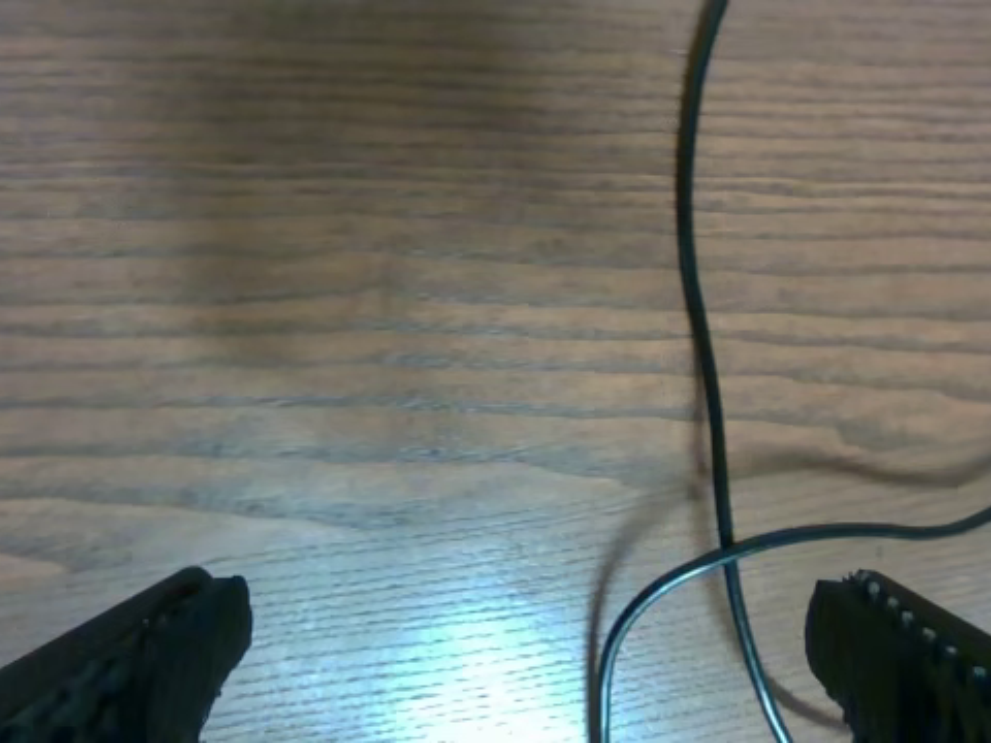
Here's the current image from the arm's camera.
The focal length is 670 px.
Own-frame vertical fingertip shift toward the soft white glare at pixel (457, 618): down
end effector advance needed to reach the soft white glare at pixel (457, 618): 8.0 cm
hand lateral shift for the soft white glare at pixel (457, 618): left by 2.3 cm
